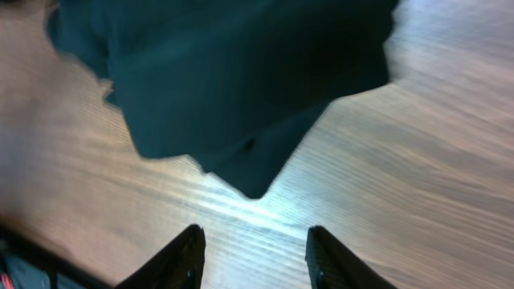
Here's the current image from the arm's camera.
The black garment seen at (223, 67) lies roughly 14.3 cm from the fingertips.
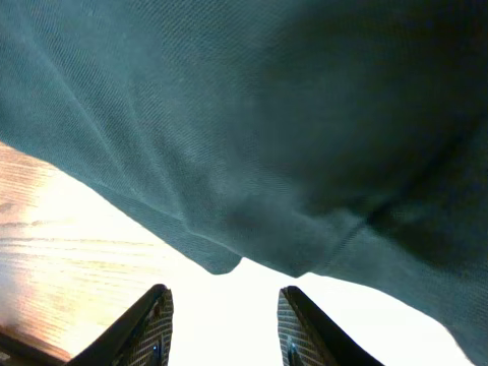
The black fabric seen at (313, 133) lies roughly 8.6 cm from the fingertips.
